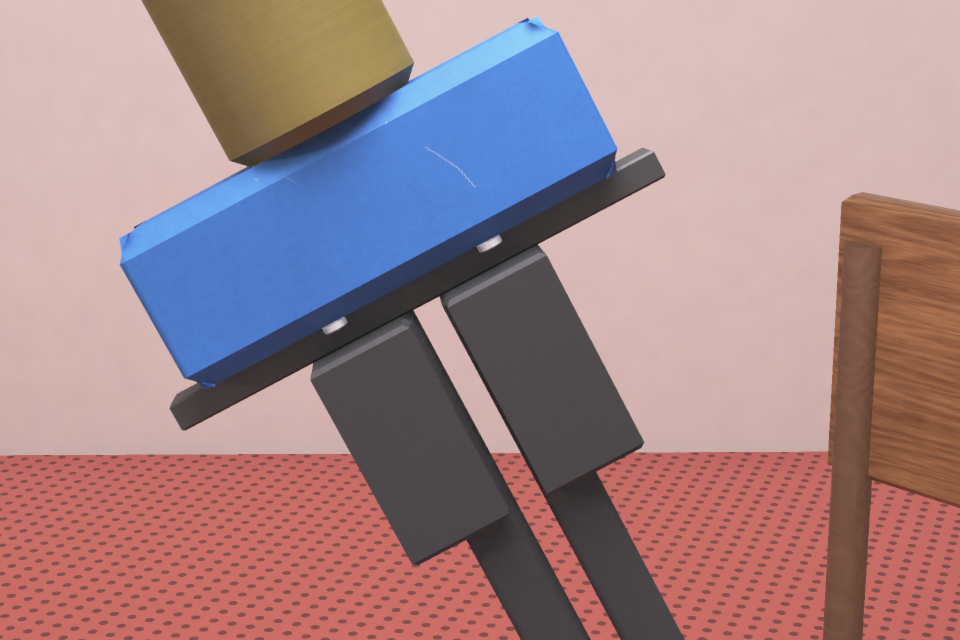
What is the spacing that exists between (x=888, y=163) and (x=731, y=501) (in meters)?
0.601

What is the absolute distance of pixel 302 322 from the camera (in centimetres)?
34.5

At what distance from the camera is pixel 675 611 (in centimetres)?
247.9

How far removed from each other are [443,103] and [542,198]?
0.026m

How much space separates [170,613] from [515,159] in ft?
7.325

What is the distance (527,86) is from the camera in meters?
0.340

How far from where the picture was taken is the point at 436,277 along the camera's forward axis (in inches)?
13.91

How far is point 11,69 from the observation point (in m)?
2.855

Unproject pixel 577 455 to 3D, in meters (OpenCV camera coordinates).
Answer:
(0.019, 0.026, 0.349)

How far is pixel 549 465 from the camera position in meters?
0.349

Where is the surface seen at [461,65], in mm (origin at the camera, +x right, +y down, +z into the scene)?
(-4, -49, 341)

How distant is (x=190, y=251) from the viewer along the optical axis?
1.118 feet

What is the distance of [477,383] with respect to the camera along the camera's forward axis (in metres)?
3.007

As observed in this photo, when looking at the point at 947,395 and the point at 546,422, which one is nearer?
the point at 546,422

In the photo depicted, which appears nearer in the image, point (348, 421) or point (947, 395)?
point (348, 421)

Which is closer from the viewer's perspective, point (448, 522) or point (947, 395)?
point (448, 522)

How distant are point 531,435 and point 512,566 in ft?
0.094

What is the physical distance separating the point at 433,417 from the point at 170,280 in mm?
57

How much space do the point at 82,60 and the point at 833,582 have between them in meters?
1.907

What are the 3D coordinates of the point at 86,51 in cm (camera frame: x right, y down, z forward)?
(-62.5, -42.6, 284.5)

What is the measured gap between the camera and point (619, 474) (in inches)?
116.12
